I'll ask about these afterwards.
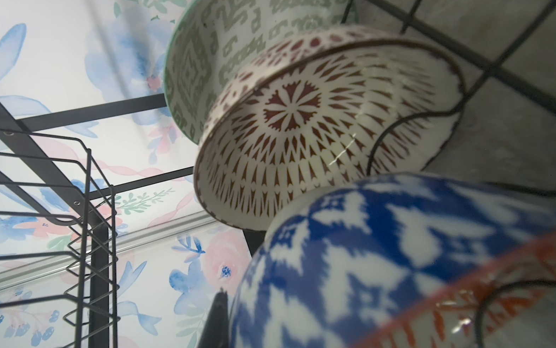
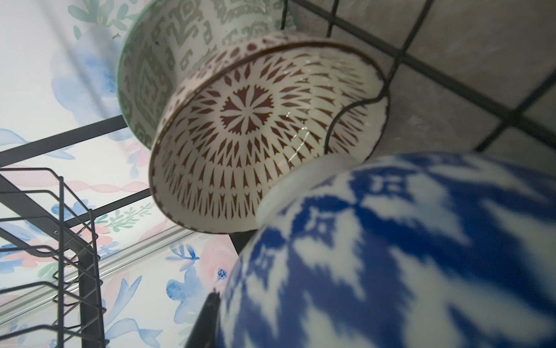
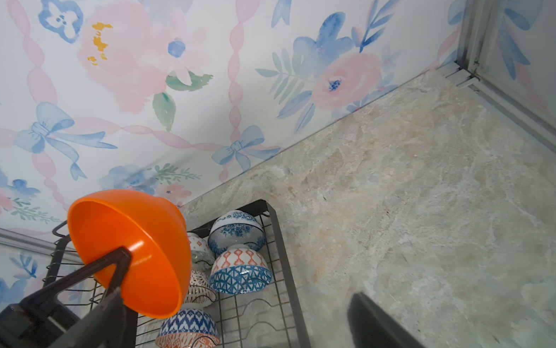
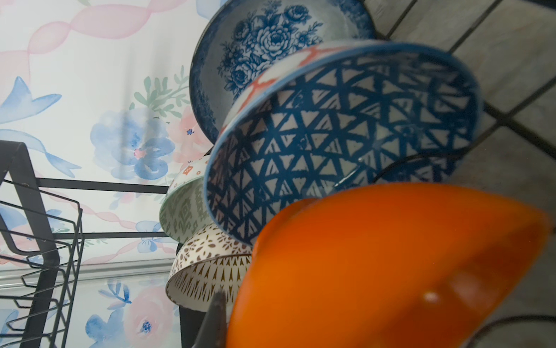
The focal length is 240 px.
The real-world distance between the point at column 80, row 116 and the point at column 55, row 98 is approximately 0.037 m.
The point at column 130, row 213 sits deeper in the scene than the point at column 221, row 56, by 0.327 m.
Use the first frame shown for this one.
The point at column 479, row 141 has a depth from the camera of 0.117 m.
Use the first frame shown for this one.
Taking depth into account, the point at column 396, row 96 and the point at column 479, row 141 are 0.037 m apart.
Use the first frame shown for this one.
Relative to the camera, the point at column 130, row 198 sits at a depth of 0.458 m.
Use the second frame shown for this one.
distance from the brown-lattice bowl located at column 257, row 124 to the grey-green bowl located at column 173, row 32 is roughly 0.066 m
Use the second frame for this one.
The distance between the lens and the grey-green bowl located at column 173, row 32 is 0.112 m.
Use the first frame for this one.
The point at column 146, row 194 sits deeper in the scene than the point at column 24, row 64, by 0.251 m.
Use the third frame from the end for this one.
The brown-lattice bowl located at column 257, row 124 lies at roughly 0.149 m from the camera.
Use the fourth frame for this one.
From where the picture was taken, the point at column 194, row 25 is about 0.295 m away.
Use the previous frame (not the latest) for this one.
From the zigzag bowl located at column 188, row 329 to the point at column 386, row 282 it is 0.330 m.
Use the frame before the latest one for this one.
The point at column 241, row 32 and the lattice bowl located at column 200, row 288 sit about 0.449 m from each other.
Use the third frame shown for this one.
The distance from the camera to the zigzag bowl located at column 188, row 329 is 0.377 m.
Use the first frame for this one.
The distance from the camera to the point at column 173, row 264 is 0.559 m.
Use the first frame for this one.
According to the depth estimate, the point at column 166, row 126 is 0.368 m from the camera.
